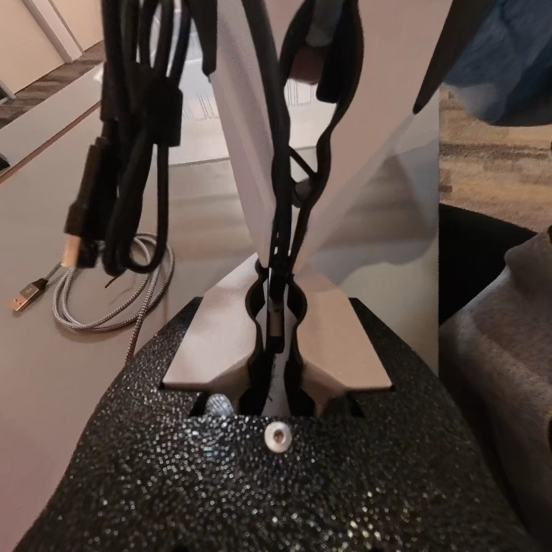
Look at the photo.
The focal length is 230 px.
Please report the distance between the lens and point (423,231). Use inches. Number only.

8.2

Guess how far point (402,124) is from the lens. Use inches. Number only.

2.8

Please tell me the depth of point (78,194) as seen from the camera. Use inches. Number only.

3.1

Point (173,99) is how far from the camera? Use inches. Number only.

2.9

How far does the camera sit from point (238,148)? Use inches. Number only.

2.9

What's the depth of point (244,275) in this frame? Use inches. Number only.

4.2

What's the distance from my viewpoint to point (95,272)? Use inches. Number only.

9.2

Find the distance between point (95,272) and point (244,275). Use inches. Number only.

8.3

